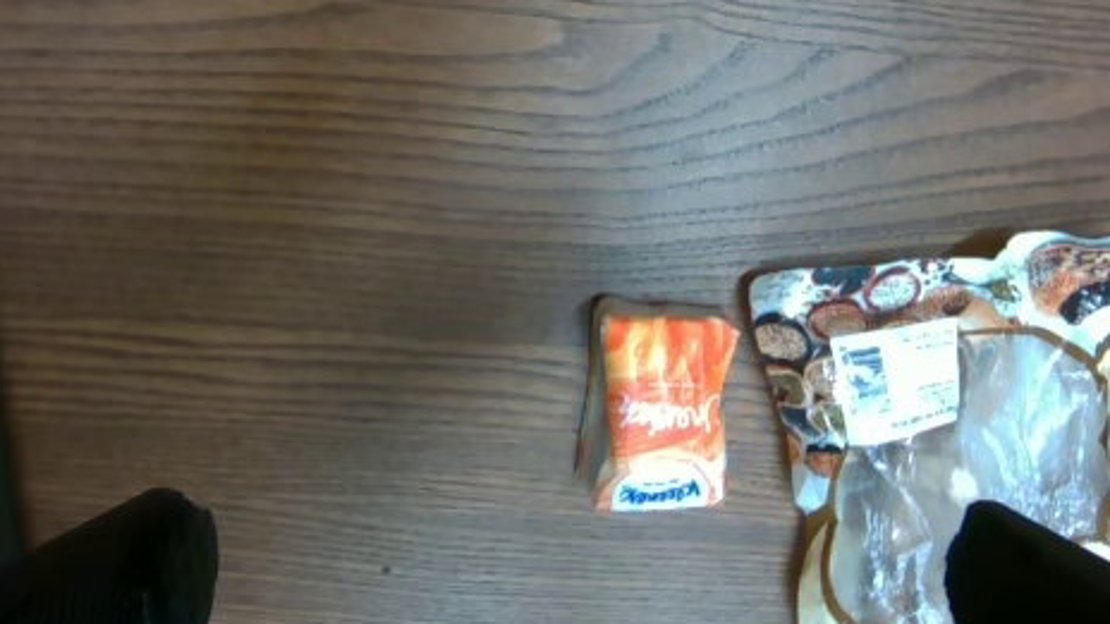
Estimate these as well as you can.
Tell me which way the barcode should move sideways to be centred in the frame.
left
In comparison with the small orange packet, is the barcode positioned left or right in the photo?
right
In terms of width, is the small orange packet smaller than 30 mm? Reply YES or NO.
NO
